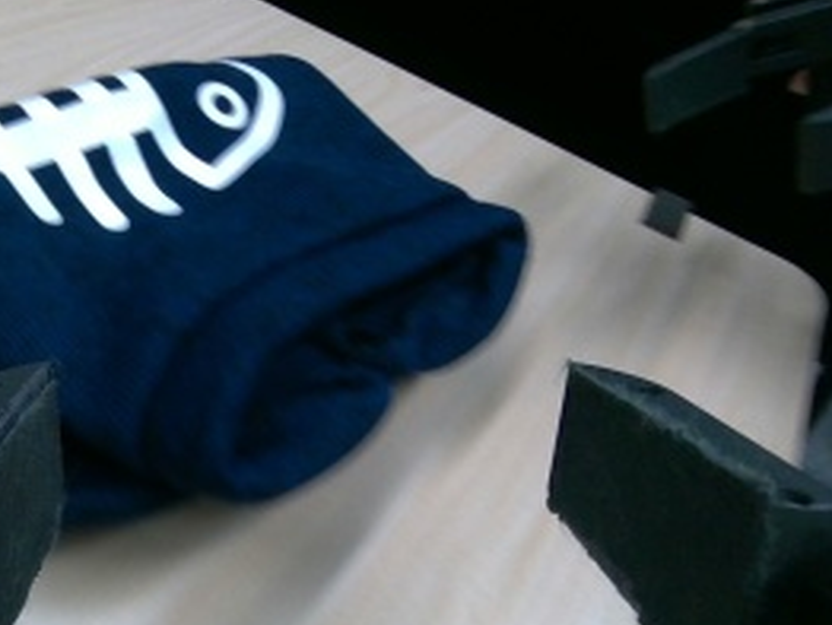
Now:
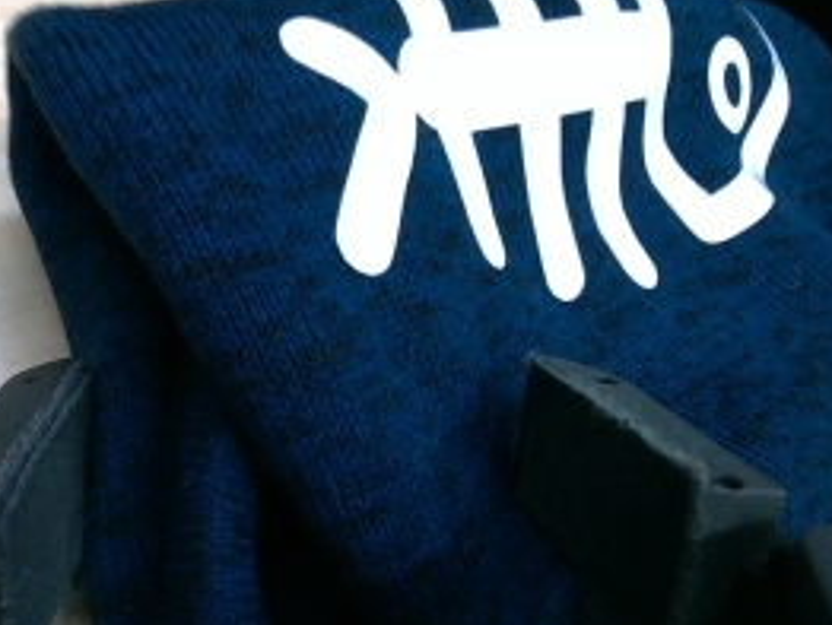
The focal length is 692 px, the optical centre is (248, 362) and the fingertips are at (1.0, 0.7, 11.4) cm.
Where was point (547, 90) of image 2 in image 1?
[69, 140]
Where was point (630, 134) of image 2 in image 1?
[146, 147]
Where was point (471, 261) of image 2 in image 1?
[31, 222]
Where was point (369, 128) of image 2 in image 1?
out of view
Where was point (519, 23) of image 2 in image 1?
[44, 116]
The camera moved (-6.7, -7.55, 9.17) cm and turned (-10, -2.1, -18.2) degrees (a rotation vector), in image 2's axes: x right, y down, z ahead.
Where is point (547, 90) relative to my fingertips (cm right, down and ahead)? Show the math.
Same point in image 1: (69, 140)
Lens distortion: small
Without the rotation = (69, 140) rotated by (10, 2.1, 18.2) degrees = (186, -44)
Shift in x = 186 - 547 = -361 px
Pixels from centre = 186 - 248 = -62 px
Depth = (focal length * move right - pixels from centre * move ahead) / shift = (692 * (-6.7) - (-62) * 9.17) / (-361) = (-4636.4 - (-568.54)) / (-361) = -4067.86 / (-361) = 11.3 cm
Right of the camera = (x - centre x) * depth / focal length = (547 - 248) * 11.3 / 692 = 4.9 cm
Down from the camera = (y - centre y) * depth / focal length = (90 - 362) * 11.3 / 692 = -4.4 cm
From the fingertips = (right, down, depth) - fingertips = (4.9, -4.4, 11.3) - (1.0, 0.7, 11.4) = (3.9, -5.1, -0.1) cm
If I closed now, would that point be between the fingertips? no
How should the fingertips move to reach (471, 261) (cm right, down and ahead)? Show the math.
Same point in image 1: (31, 222)
Lens distortion: small
Without the rotation = (31, 222) rotated by (10, 2.1, 18.2) degrees = (123, 33)
Shift in x = 123 - 471 = -348 px
Pixels from centre = 123 - 248 = -125 px
Depth = (focal length * move right - pixels from centre * move ahead) / shift = (692 * (-6.7) - (-125) * 9.17) / (-348) = (-4636.4 - (-1146.25)) / (-348) = -3490.15 / (-348) = 10.0 cm
Right of the camera = (x - centre x) * depth / focal length = (471 - 248) * 10.0 / 692 = 3.2 cm
Down from the camera = (y - centre y) * depth / focal length = (261 - 362) * 10.0 / 692 = -1.5 cm
From the fingertips = (right, down, depth) - fingertips = (3.2, -1.5, 10.0) - (1.0, 0.7, 11.4) = (2.2, -2.2, -1.4) cm
If I closed now, would that point be between the fingertips? no
